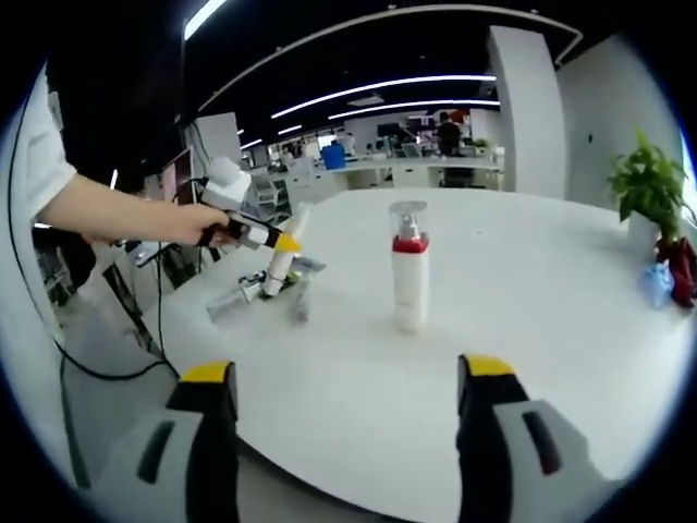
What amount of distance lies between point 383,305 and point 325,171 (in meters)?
2.764

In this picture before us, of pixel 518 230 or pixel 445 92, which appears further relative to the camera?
pixel 445 92

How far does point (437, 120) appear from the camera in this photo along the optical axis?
3.844 meters

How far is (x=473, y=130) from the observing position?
14.090 ft

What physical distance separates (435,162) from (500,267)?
232.3cm

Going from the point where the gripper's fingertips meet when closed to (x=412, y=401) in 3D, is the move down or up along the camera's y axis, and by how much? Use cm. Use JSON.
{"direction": "down", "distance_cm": 9.1}

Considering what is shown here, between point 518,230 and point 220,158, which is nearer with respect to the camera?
point 220,158

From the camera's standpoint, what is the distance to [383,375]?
0.772 ft

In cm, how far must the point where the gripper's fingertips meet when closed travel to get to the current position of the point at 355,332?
18.4

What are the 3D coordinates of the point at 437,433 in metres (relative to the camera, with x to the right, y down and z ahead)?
(0.086, 0.164, 0.157)

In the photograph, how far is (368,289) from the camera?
1.289 ft

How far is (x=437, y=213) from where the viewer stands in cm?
70.2

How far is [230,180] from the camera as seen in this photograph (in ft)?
0.935

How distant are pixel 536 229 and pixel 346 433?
67.1cm

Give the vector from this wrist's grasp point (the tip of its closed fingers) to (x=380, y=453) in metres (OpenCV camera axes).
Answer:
(0.020, 0.122, 0.023)

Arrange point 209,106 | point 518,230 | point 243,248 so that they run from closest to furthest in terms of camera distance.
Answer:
1. point 518,230
2. point 243,248
3. point 209,106

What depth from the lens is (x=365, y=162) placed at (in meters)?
3.008

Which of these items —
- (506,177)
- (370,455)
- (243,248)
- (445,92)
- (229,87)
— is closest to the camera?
(370,455)

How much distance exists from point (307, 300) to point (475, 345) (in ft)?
0.839

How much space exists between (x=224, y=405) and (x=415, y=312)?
0.244m

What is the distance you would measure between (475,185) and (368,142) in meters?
3.473

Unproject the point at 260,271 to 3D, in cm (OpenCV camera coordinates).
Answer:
(-20.6, 2.8, 52.2)

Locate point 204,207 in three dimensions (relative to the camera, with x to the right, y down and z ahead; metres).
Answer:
(-0.206, -0.076, 0.278)

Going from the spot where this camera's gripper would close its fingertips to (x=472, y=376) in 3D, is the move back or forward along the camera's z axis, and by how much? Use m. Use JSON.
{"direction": "back", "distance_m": 0.048}

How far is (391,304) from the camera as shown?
347 mm

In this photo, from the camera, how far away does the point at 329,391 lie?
8.90 inches

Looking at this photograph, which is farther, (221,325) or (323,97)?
(323,97)
